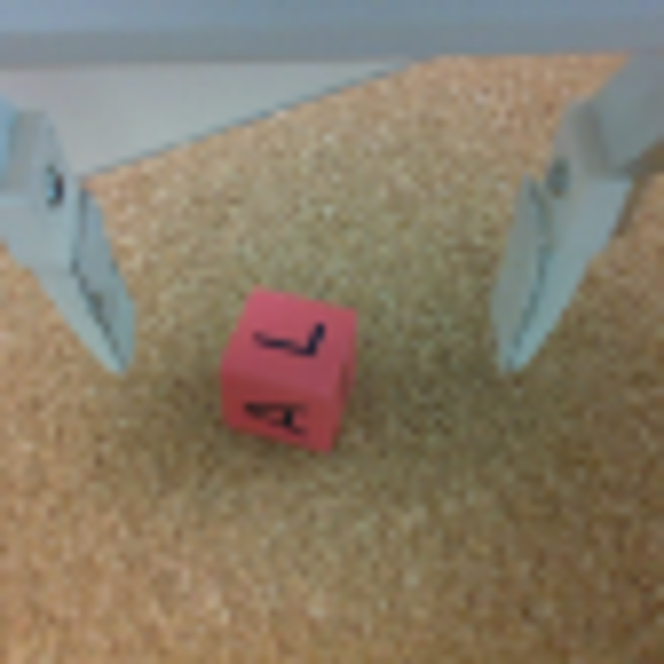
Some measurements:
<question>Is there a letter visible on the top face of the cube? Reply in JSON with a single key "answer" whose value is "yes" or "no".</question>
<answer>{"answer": "yes"}</answer>
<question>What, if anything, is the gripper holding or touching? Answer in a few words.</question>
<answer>Nothing; its jaws are open.</answer>
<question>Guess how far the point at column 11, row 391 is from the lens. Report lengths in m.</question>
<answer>0.286</answer>
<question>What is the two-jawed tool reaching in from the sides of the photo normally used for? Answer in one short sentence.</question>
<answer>It is used for gripping and picking up objects.</answer>
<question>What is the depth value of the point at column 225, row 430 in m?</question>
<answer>0.277</answer>
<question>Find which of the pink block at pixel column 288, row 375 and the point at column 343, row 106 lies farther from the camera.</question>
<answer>point at column 343, row 106</answer>
